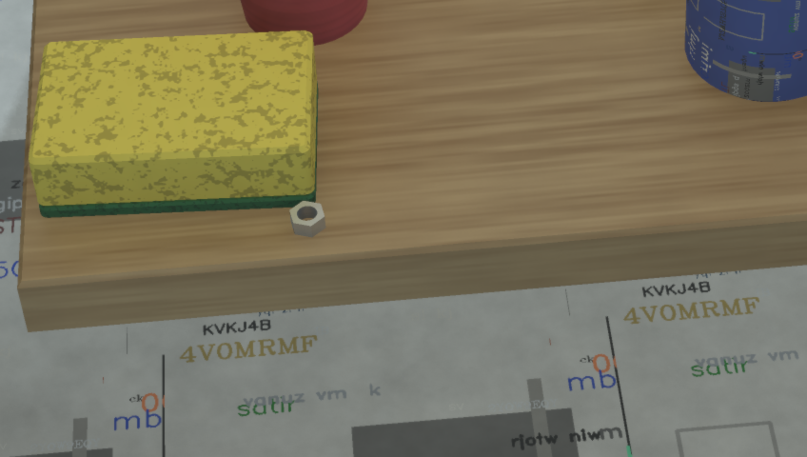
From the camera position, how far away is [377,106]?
1.012 meters

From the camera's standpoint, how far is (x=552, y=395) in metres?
2.005

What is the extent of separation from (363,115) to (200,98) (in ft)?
0.245

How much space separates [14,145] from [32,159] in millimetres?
1314

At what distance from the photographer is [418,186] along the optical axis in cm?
97.8

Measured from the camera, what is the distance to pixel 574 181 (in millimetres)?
975

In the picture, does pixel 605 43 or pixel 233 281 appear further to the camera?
pixel 605 43

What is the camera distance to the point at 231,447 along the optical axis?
1984 mm

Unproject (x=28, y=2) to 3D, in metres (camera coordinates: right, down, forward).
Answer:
(-0.372, -0.224, 2.391)

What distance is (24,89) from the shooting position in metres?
2.301

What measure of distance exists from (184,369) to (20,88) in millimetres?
404

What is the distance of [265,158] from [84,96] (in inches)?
3.27

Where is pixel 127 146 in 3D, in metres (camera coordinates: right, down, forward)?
(-0.109, -0.033, 0.955)

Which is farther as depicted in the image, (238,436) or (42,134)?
(238,436)

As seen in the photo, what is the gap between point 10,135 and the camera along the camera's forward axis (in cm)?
225.8

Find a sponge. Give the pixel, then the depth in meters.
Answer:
[175, 125], 0.962 meters

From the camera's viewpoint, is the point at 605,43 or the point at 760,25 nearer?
the point at 760,25

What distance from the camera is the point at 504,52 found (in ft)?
3.384
